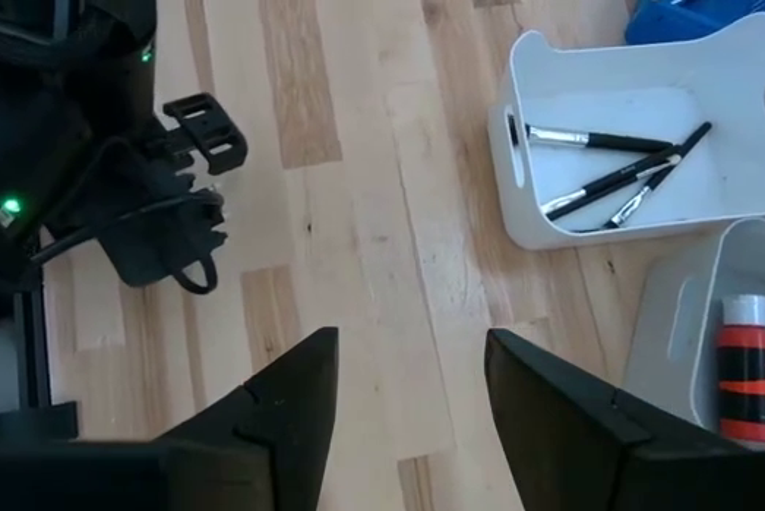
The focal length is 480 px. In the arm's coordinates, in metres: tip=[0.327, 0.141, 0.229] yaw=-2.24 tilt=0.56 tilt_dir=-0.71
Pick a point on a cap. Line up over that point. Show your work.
Cap: at (746, 308)
Going straight down, the gripper lands at: (374, 359)
Gap right in the picture ≈ 0.263 m
Gap up in the picture ≈ 0.036 m
Picture right, in the arm's axes = (cos(yaw), sin(yaw)) = (cos(-2.24), sin(-2.24)) = (-0.620, -0.784)
Picture up, in the arm's axes = (-sin(yaw), cos(yaw)) = (0.784, -0.620)
Move = gap right × picture right + gap up × picture up = 0.263 × (-0.620, -0.784) + 0.036 × (0.784, -0.620) = (-0.135, -0.229) m
New position = tip + move = (0.327, 0.141) + (-0.135, -0.229) = (0.192, -0.088) m
Length of the move = √((-0.135)² + (-0.229)²) = 0.266 m
Lined up before the move (within 0.02 m)? 0.266 ≥ 0.02, so no
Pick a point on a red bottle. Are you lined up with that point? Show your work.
Red bottle: at (746, 341)
Going straight down, the gripper lands at: (374, 359)
Gap right in the picture ≈ 0.259 m
Gap up in the picture ≈ 0.013 m
Picture right, in the arm's axes = (cos(yaw), sin(yaw)) = (cos(-2.24), sin(-2.24)) = (-0.620, -0.784)
Picture up, in the arm's axes = (-sin(yaw), cos(yaw)) = (0.784, -0.620)
Move = gap right × picture right + gap up × picture up = 0.259 × (-0.620, -0.784) + 0.013 × (0.784, -0.620) = (-0.150, -0.211) m
New position = tip + move = (0.327, 0.141) + (-0.150, -0.211) = (0.177, -0.070) m
Length of the move = √((-0.150)² + (-0.211)²) = 0.259 m
Lined up (within 0.02 m)? 0.259 ≥ 0.02, so no
